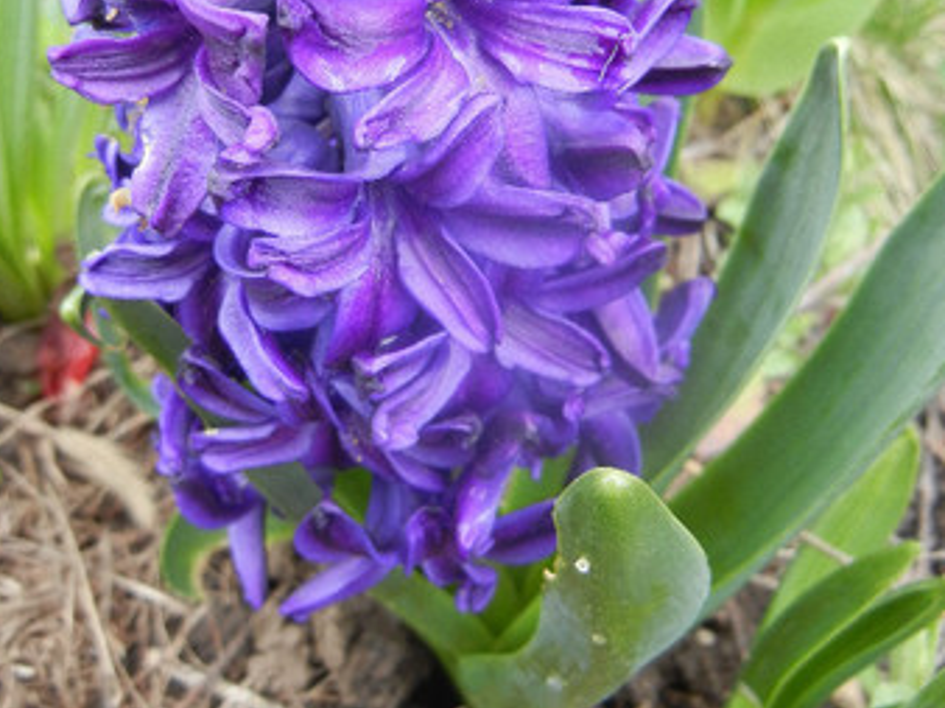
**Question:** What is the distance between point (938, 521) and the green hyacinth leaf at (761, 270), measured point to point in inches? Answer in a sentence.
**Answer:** The distance of point (938, 521) from the green hyacinth leaf at (761, 270) is about 4 inches.

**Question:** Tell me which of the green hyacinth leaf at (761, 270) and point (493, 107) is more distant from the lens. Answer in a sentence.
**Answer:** Of the pair the green hyacinth leaf at (761, 270) and point (493, 107), the one farther out is the green hyacinth leaf at (761, 270).

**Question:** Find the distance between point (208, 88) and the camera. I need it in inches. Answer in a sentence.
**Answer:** From where the picture was taken, point (208, 88) is about 10 inches away.

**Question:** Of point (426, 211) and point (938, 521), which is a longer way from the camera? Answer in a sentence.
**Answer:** Depth comparison of point (426, 211) and point (938, 521): the farther is point (938, 521).

